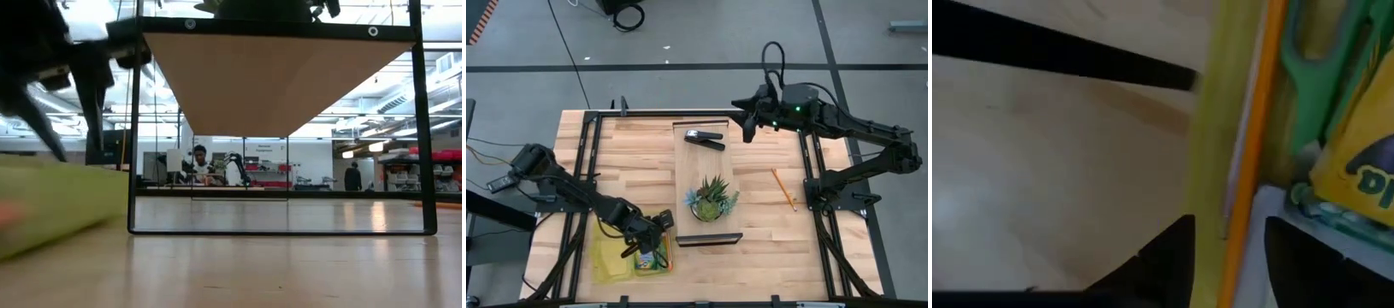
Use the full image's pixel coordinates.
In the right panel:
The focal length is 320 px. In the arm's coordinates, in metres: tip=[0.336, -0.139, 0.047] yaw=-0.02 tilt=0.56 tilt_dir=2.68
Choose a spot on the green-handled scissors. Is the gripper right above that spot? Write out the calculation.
Green-handled scissors: pixel (1321, 78)
Spot straight below the gripper: (1279, 206)
Gap right in the image ≈ 0.019 m
Gap up in the image ≈ 0.056 m
Image right, in the arm's axes = (cos(yaw), sin(yaw)) = (cos(-0.02), sin(-0.02)) = (1.000, -0.020)
Image up, in the arm's axes = (-sin(yaw), cos(yaw)) = (0.020, 1.000)
Move = gap right · image right + gap up · image up = 0.019 · (1.000, -0.020) + 0.056 · (0.020, 1.000) = (0.020, 0.056) m
Target = tip + move = (0.336, -0.139) + (0.020, 0.056) = (0.356, -0.083) m
Distance to move = √(0.020² + 0.056²) = 0.059 m
Lined up (within 0.02 m)? 0.059 ≥ 0.02, so no
